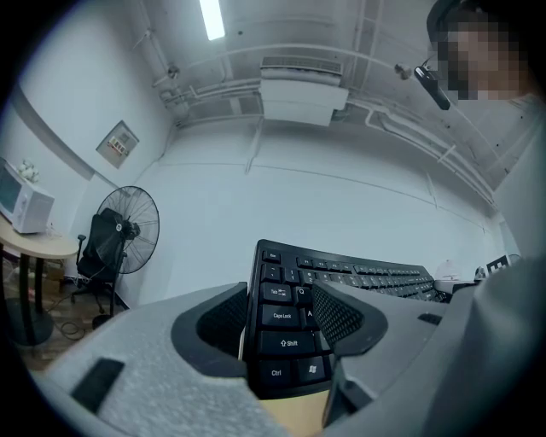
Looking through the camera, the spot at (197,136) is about one hundred seventy-seven centimetres away.
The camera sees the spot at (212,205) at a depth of one hundred twenty-three centimetres.
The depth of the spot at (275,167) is one hundred thirty-seven centimetres.
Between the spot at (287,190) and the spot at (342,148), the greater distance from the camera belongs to the spot at (342,148).
